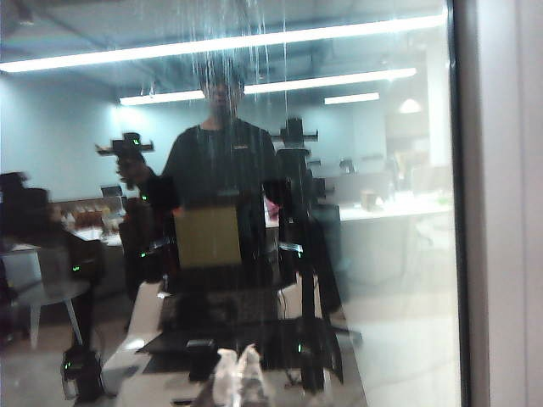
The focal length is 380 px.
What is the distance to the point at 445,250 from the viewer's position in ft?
1.42

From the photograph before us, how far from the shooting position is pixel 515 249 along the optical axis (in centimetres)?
35.4

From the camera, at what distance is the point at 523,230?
1.147ft

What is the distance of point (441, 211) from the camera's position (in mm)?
431

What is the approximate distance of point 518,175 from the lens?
34.3 centimetres

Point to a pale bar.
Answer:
(496, 203)

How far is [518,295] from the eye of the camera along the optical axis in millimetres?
358

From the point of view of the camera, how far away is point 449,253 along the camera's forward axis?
430 millimetres
